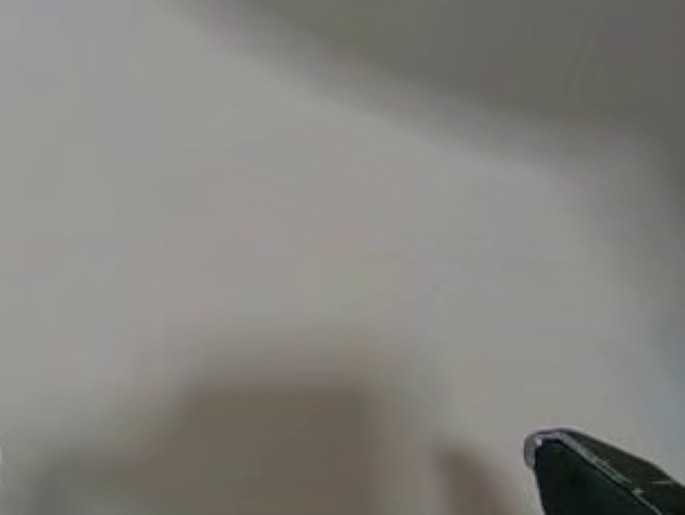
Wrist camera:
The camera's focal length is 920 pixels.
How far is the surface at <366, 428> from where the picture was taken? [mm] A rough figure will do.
About 160 mm

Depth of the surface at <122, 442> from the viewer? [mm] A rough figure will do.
About 169 mm

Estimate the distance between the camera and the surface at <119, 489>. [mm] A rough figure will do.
About 165 mm

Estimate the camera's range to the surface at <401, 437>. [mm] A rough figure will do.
About 158 mm

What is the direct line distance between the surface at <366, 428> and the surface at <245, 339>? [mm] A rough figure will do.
About 31 mm

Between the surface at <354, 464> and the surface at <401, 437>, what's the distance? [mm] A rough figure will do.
About 9 mm

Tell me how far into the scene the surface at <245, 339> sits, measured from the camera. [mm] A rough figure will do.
About 175 mm

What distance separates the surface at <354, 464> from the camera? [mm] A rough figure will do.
About 157 mm

